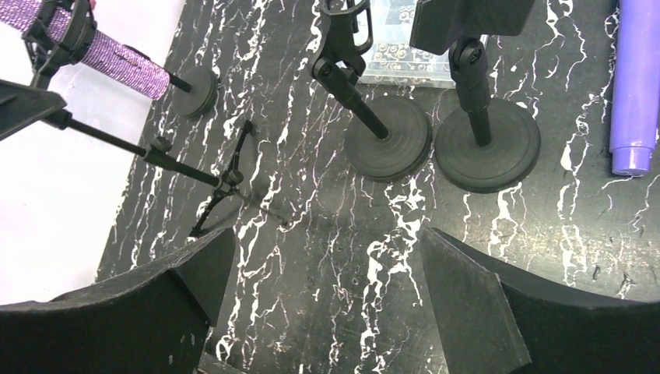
Q: Order the surface at (57, 220) and the surface at (424, 29) by distance to the camera: which is closest?
A: surface at (424, 29)
Q: Check: the surface at (286, 60) nearer than 1000 mm to camera?
A: yes
Q: Is the camera more than 38 mm away from the surface at (173, 349)?
A: yes
Q: Estimate the camera's range to the surface at (70, 54). Report lengths in millimetres. Just the number.
A: 326
